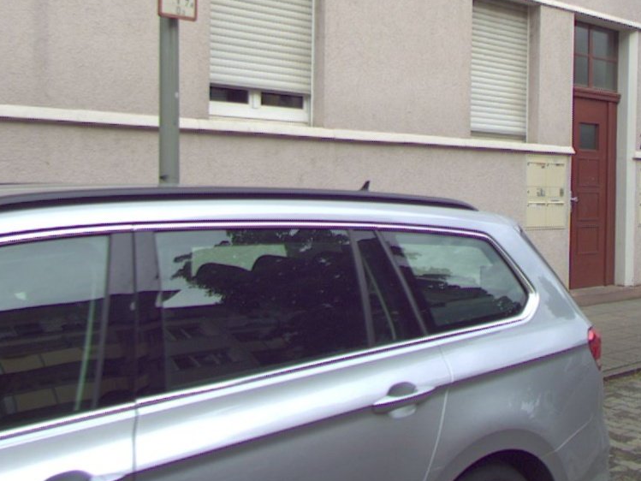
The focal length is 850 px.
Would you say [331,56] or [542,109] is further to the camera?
[542,109]

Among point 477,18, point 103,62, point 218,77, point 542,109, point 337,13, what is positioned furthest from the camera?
point 542,109

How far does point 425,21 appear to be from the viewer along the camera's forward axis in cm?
816

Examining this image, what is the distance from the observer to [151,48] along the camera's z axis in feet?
20.6

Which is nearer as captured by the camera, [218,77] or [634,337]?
[218,77]

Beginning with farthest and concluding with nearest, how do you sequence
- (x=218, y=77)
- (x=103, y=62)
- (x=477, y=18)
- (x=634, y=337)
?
(x=477, y=18), (x=634, y=337), (x=218, y=77), (x=103, y=62)

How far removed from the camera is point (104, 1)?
5989 mm

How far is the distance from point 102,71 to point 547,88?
214 inches

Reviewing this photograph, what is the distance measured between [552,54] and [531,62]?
258mm

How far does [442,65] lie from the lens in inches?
329

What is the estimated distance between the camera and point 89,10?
5.92 m

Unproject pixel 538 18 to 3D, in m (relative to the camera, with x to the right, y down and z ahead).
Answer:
(2.45, -2.40, 9.44)

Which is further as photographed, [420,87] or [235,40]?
[420,87]

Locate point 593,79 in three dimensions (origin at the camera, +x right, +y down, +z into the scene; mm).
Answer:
(3399, -1934, 10512)

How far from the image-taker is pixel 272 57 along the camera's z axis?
719 centimetres

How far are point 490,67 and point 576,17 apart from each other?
1678 millimetres

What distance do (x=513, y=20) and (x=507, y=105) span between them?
919mm

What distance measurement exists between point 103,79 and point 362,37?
2.62 m

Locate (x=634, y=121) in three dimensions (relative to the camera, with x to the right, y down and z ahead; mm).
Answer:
(4037, -1470, 10902)

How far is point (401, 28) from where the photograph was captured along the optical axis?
8.00 metres

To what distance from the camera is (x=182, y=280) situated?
359 centimetres

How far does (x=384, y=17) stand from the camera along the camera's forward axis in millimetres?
7838

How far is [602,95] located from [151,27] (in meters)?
6.56
